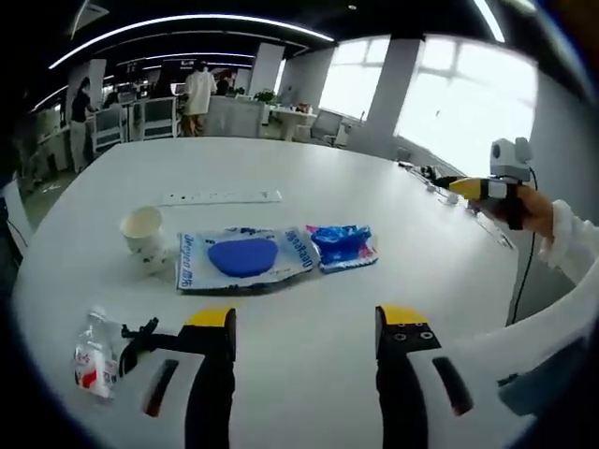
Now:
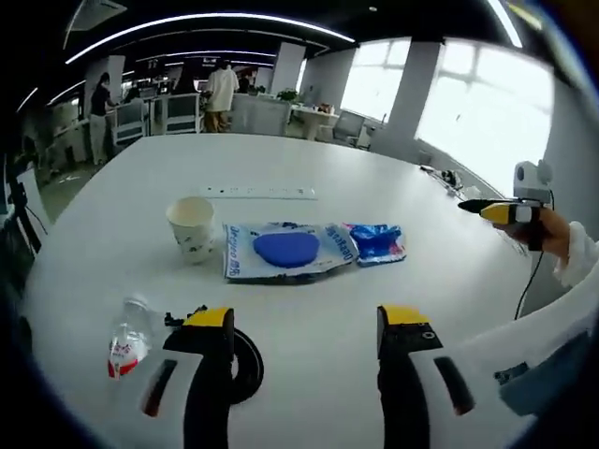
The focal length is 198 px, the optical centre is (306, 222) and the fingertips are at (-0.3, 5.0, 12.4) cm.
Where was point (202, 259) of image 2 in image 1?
[157, 270]
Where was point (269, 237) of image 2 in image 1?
[224, 244]
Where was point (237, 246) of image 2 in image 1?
[191, 255]
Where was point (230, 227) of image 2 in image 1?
[184, 236]
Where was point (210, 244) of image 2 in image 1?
[163, 254]
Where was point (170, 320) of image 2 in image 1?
[126, 332]
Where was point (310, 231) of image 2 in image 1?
[269, 236]
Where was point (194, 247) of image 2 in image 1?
[146, 258]
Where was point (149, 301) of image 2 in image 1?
[107, 313]
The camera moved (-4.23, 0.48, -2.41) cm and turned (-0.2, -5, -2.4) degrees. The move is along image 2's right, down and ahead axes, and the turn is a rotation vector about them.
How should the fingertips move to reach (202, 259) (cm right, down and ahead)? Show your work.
Same point in image 1: (157, 270)
Lens distortion: too large to triangulate
Estimated depth ≈ 26.1 cm
Right of the camera ≈ -15.3 cm
Down from the camera ≈ 5.4 cm
From the fingertips = (right, down, depth) − fingertips = (-15.3, 5.4, 26.1) − (-0.3, 5.0, 12.4) = (-15.0, 0.4, 13.7) cm
If I closed now, would that point be between the fingertips? no
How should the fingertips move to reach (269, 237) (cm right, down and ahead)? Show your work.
Same point in image 1: (224, 244)
Lens distortion: too large to triangulate
Estimated depth ≈ 32.6 cm
Right of the camera = (x − centre x) × depth ÷ focal length = (269 − 306) × 32.6 ÷ 198 = -6.1 cm
Down from the camera = (y − centre y) × depth ÷ focal length = (237 − 222) × 32.6 ÷ 198 = 2.5 cm
From the fingertips = (right, down, depth) − fingertips = (-6.1, 2.5, 32.6) − (-0.3, 5.0, 12.4) = (-5.8, -2.5, 20.2) cm
If I closed now, would that point be between the fingertips? no
